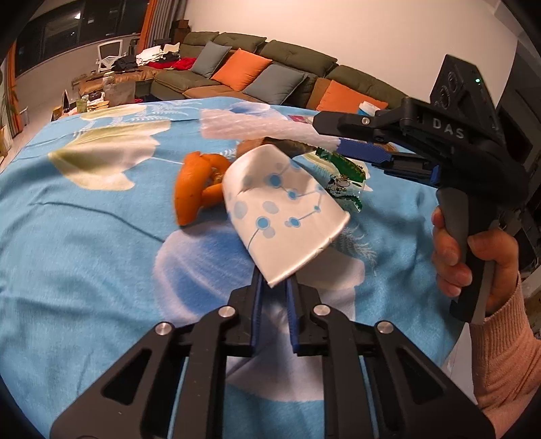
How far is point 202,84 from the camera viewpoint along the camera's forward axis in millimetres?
1400

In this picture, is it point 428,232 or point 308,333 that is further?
point 428,232

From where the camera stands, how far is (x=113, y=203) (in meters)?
0.126

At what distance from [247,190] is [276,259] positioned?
0.048 metres

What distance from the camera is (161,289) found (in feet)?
0.331

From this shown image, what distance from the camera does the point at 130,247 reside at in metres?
0.110

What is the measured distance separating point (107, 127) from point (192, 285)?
23.9 centimetres

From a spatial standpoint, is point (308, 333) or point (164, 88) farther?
point (164, 88)

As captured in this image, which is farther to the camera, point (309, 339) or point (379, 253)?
point (379, 253)

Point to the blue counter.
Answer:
(85, 236)

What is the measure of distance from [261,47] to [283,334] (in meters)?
2.196

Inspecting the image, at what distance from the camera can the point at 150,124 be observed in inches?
8.32

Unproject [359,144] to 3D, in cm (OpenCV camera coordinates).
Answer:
(8.4, -7.0, 17.8)

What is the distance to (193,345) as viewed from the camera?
5.8 centimetres

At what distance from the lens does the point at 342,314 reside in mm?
76

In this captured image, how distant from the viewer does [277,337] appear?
0.339ft

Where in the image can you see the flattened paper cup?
(284, 216)

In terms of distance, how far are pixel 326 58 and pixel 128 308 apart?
179.2 centimetres

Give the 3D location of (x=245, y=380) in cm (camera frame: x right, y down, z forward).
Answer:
(-1.4, 8.4, 8.2)
